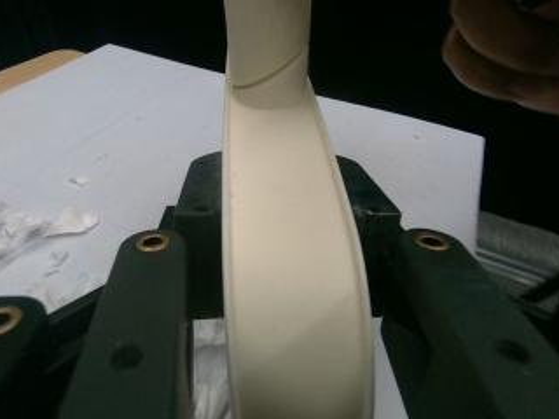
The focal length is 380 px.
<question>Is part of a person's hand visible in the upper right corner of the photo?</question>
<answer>Yes, it is.</answer>
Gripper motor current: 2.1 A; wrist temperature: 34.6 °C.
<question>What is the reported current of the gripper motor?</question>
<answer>The gripper motor current is 2.1 A.</answer>
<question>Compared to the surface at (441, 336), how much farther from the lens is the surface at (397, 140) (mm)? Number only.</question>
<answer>337</answer>
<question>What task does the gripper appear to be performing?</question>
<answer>Holding a cream-coloured object</answer>
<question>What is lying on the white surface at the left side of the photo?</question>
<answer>Crumpled white scraps</answer>
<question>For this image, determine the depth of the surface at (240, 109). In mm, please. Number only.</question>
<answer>100</answer>
